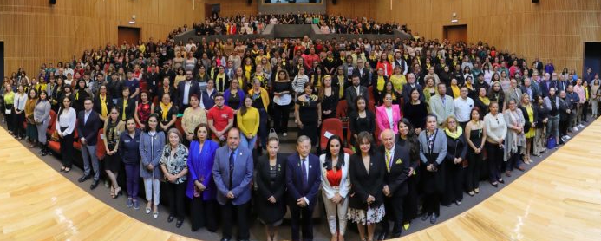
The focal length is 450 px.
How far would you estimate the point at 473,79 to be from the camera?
10039mm

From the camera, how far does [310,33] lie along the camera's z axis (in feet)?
75.7

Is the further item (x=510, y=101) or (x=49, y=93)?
(x=49, y=93)

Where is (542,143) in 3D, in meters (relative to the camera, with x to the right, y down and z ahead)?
(4.59, 0.44, 8.65)

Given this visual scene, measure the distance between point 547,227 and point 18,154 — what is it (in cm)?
496

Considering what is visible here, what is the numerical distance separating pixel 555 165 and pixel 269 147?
2851mm

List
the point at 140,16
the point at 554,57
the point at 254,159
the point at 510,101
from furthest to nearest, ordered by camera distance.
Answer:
the point at 140,16
the point at 554,57
the point at 510,101
the point at 254,159

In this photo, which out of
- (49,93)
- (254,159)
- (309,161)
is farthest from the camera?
(49,93)

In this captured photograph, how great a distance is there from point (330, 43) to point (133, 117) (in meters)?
7.24

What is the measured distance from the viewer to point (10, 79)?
11849 mm

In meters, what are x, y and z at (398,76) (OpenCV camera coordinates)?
(1.83, -0.82, 8.48)

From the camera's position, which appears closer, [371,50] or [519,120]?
[519,120]

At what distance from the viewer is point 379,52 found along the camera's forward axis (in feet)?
39.4

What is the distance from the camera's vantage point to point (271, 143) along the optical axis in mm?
4776

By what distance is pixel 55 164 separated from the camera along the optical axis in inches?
306

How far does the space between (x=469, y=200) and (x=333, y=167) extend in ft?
8.50

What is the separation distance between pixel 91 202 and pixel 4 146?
7.22ft

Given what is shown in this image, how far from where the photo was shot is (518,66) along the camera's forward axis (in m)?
13.6

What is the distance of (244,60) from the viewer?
32.7ft

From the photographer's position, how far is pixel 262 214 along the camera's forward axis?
500cm

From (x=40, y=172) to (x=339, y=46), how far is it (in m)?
9.41

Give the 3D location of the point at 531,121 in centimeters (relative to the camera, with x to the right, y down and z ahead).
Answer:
(400, 2, 791)

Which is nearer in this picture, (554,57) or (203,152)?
(203,152)
